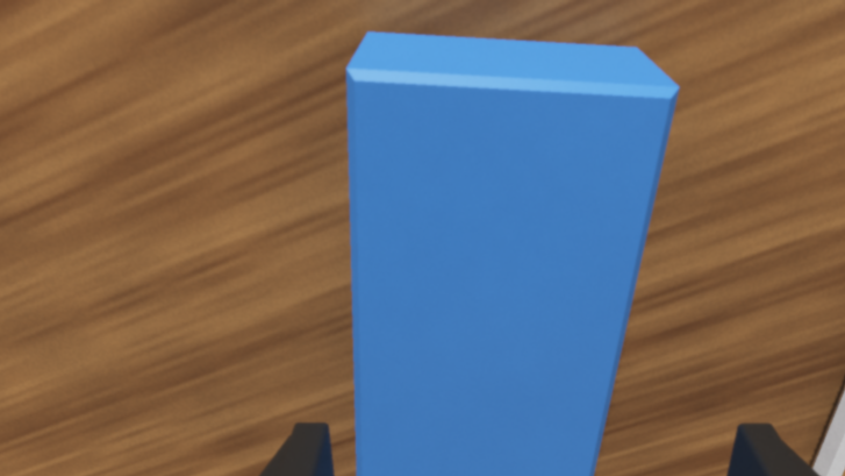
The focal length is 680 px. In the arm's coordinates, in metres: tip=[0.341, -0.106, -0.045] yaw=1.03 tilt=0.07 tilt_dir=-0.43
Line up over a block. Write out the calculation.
Block: at (492, 282)
Where the gripper would land: (515, 347)
Error right in the image ≈ -0.004 m
Error up in the image ≈ 0.015 m
Image right, in the arm's axes = (cos(yaw), sin(yaw)) = (cos(1.03), sin(1.03)) = (0.515, 0.857)
Image up, in the arm's axes = (-sin(yaw), cos(yaw)) = (-0.857, 0.515)
Move = error right × image right + error up × image up = -0.004 × (0.515, 0.857) + 0.015 × (-0.857, 0.515) = (-0.015, 0.004) m
New position = tip + move = (0.341, -0.106) + (-0.015, 0.004) = (0.326, -0.102) m
Distance to move = √((-0.015)² + 0.004²) = 0.016 m
Lined up before moving (within 0.02 m)? 0.016 < 0.02, so yes
